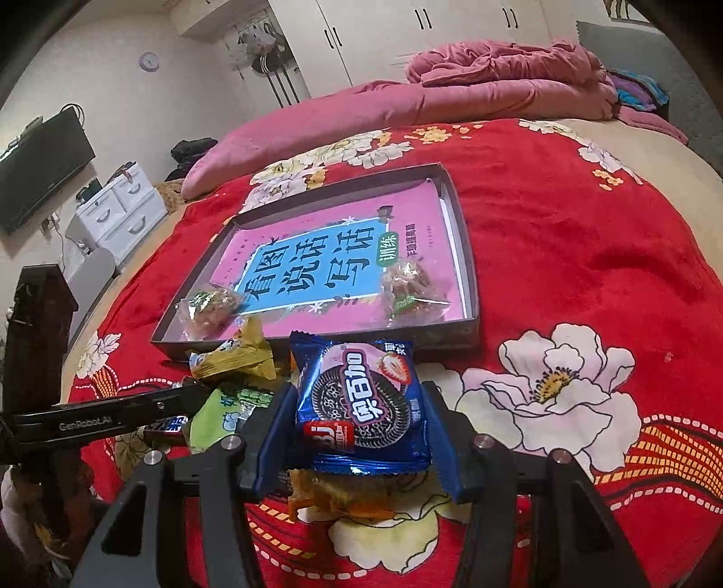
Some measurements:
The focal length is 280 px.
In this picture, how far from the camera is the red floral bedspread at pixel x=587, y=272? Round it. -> Depth: 16 centimetres.
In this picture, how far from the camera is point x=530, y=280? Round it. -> Depth: 17 centimetres.
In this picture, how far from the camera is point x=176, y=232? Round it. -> Depth: 49 centimetres.
